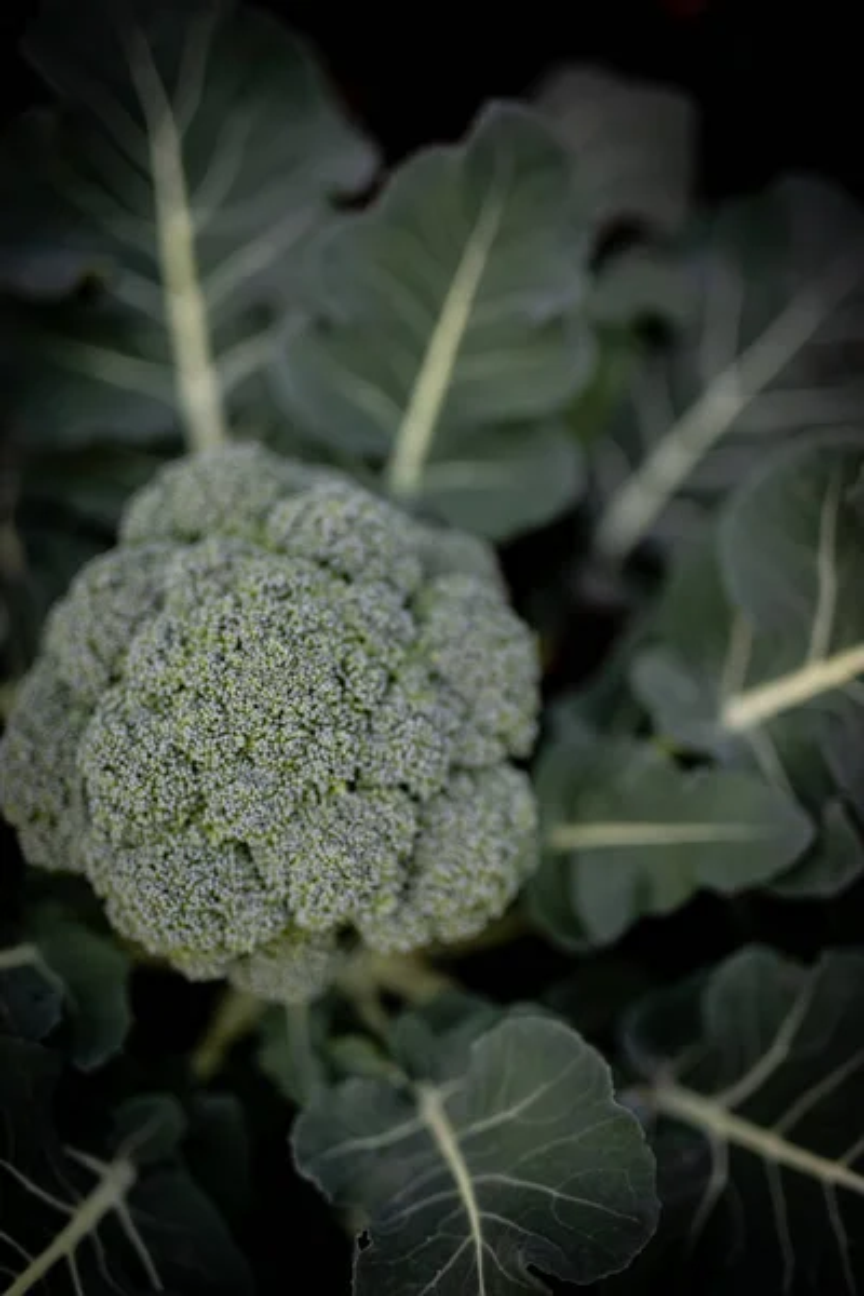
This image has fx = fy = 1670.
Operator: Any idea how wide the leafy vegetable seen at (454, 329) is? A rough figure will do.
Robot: ~0.13 meters.
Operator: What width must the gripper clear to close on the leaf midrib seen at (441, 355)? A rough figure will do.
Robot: ~0.01 meters.
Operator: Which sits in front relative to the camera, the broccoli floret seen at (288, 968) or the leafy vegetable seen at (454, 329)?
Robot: The broccoli floret.
